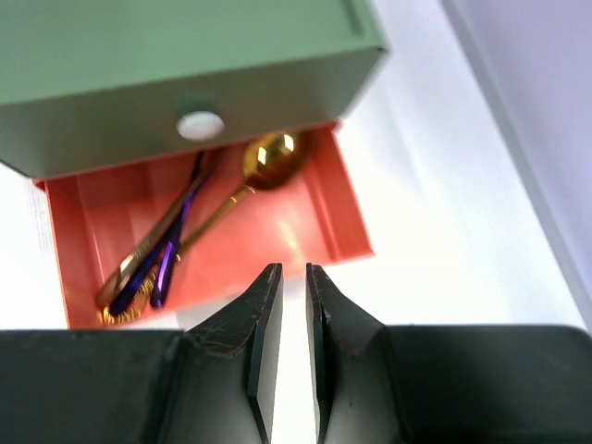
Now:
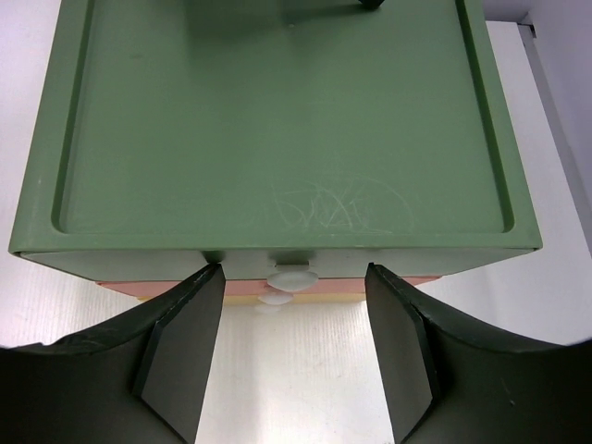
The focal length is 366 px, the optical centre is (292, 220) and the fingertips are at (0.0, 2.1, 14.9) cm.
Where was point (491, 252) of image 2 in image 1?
[356, 64]
